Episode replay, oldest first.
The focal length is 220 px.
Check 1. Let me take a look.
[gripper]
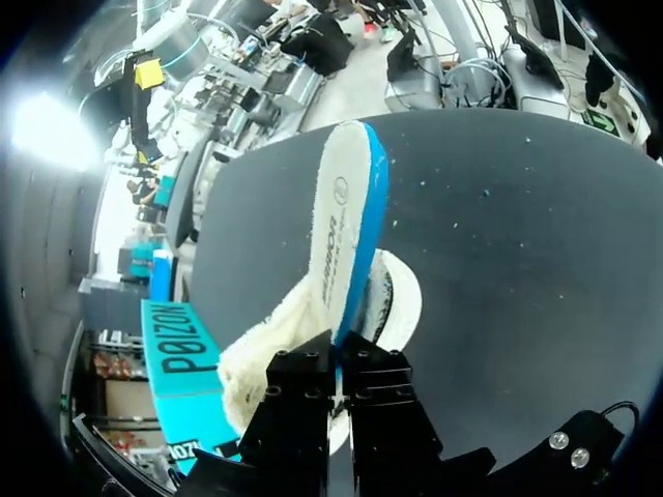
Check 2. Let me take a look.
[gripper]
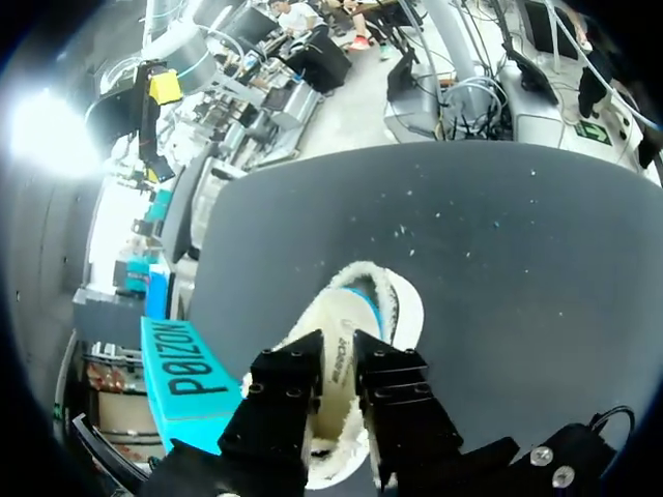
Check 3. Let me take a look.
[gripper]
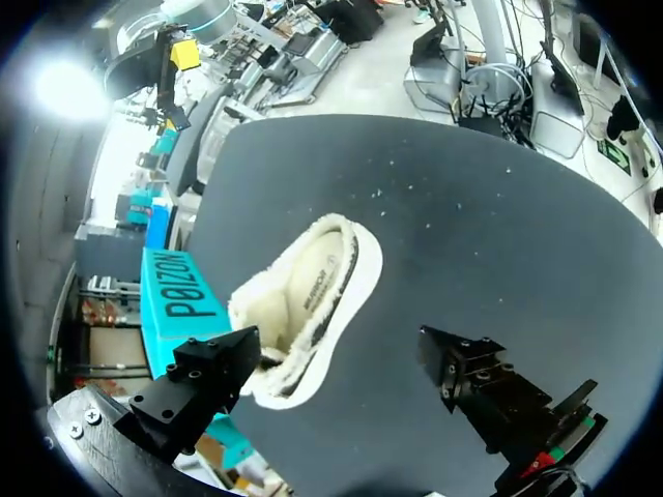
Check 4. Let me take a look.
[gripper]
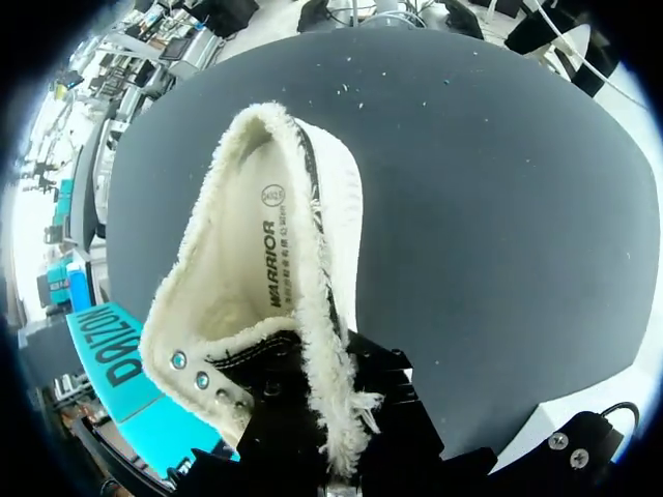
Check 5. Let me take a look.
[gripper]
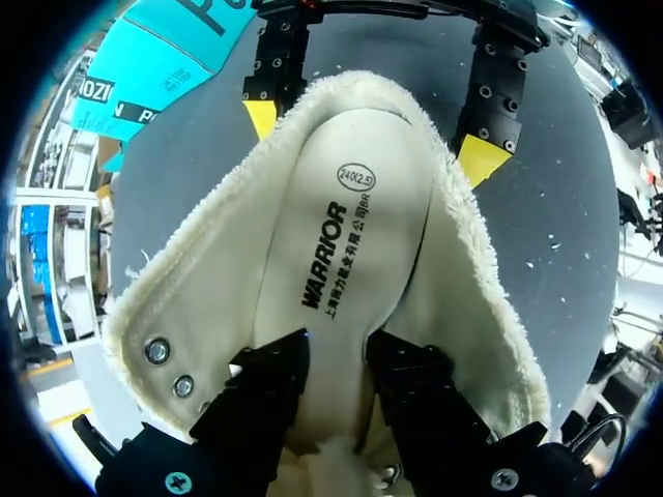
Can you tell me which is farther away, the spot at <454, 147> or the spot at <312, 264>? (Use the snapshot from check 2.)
spot at <312, 264>

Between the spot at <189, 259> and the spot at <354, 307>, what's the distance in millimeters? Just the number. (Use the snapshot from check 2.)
1305

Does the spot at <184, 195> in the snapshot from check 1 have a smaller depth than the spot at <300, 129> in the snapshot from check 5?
no

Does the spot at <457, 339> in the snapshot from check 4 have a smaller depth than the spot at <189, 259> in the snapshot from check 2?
yes

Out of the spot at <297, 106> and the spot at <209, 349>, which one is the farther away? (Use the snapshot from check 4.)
spot at <297, 106>

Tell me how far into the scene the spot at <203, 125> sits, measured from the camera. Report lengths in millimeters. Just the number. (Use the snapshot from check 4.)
179

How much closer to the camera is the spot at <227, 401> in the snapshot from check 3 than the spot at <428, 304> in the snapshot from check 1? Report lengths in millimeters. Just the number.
83

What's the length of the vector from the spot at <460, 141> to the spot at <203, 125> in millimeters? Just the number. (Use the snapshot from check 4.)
253

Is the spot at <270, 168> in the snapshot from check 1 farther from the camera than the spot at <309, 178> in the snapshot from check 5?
yes

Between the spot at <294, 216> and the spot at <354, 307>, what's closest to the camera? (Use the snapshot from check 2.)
spot at <354, 307>

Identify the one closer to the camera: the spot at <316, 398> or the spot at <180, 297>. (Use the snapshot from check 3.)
spot at <316, 398>

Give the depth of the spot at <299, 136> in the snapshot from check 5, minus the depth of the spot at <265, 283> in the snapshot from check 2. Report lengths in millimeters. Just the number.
-220

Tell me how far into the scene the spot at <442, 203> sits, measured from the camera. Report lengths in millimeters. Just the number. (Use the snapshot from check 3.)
186

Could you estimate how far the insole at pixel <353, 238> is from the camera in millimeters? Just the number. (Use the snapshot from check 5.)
96

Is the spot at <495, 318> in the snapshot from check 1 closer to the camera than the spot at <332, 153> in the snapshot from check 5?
no

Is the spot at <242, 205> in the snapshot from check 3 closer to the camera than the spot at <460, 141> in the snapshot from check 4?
no

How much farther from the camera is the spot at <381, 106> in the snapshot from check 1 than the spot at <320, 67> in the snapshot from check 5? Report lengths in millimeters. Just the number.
992

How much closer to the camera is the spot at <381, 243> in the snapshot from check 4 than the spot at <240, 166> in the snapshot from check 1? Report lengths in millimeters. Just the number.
267

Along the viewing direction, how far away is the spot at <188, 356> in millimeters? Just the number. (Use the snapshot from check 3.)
61

